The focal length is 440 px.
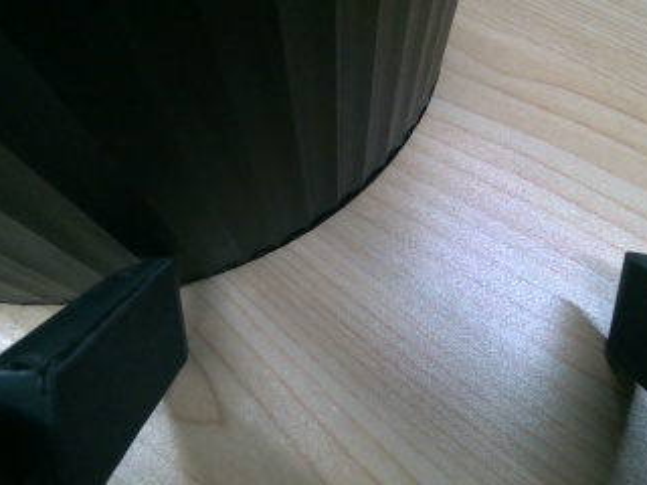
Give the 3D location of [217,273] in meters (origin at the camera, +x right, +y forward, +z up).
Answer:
(-0.024, 0.105, -0.007)

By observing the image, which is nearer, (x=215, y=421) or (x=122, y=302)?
(x=122, y=302)

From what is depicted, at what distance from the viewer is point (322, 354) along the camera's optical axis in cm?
9.5

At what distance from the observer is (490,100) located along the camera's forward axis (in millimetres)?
124

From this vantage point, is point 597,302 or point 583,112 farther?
point 583,112

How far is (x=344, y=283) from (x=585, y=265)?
5.7cm

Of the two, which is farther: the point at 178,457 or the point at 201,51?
the point at 178,457

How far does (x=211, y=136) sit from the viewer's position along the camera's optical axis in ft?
0.22

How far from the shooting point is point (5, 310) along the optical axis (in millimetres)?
106

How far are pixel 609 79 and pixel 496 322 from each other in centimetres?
8.8

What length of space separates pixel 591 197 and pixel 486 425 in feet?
0.21

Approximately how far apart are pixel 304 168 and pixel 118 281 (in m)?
0.04

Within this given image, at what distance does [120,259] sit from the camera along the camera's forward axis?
0.262ft

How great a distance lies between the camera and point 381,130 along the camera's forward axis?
0.10 meters

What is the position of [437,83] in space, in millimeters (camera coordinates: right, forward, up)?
(34, 128, 47)

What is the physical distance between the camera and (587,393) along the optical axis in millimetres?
87

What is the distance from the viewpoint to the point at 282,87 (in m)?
0.07
